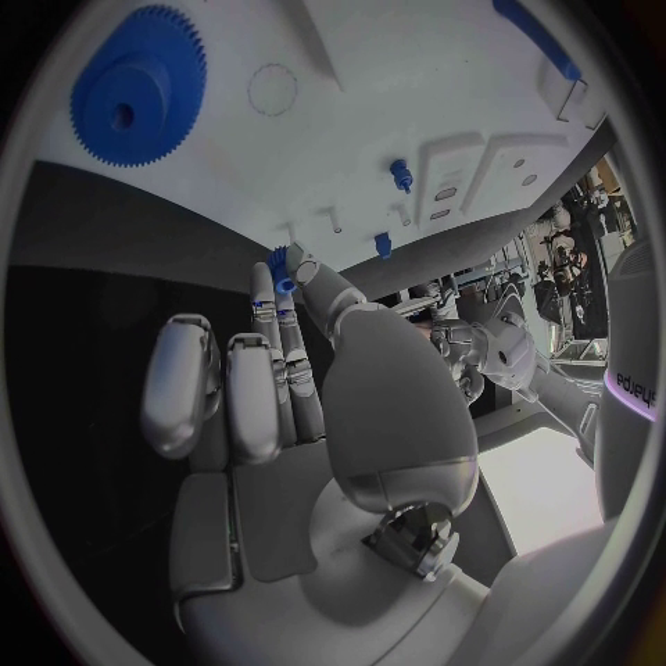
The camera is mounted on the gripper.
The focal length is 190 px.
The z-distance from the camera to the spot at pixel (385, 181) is 13.3 cm.
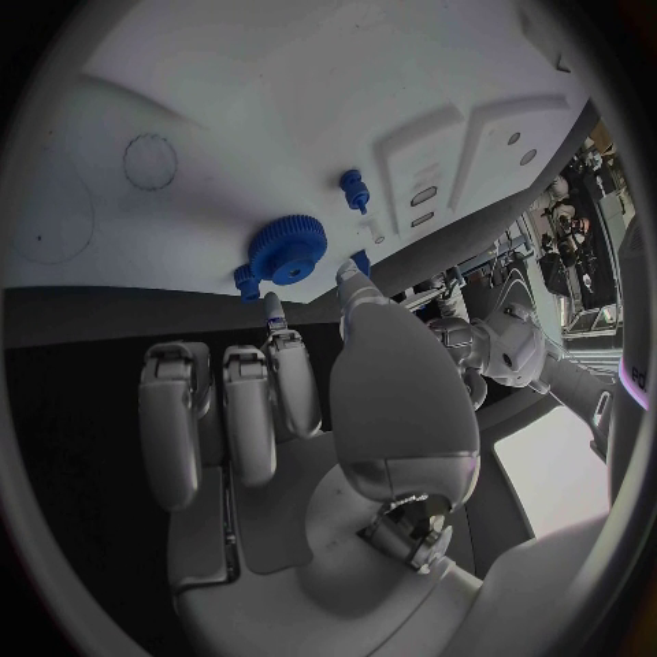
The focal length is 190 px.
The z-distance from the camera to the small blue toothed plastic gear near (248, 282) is 13.6 cm.
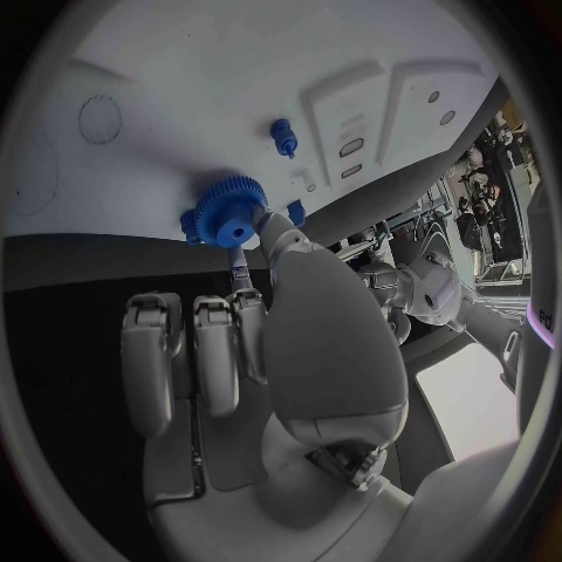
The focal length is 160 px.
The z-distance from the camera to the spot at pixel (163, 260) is 19.3 cm.
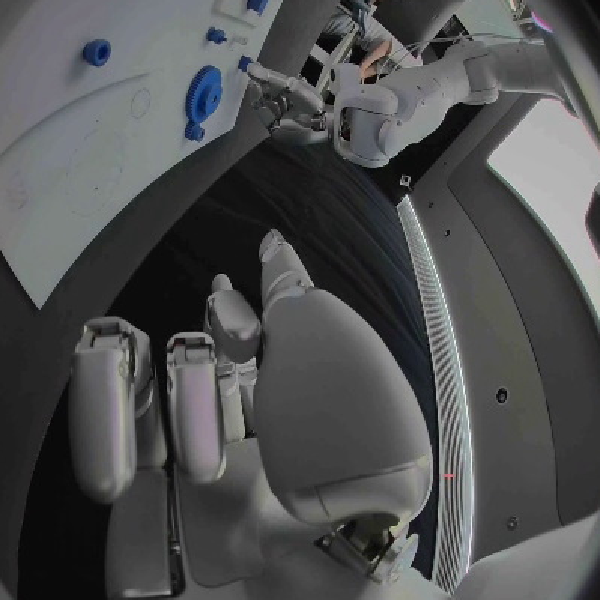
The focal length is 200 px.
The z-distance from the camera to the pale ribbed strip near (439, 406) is 116.3 cm.
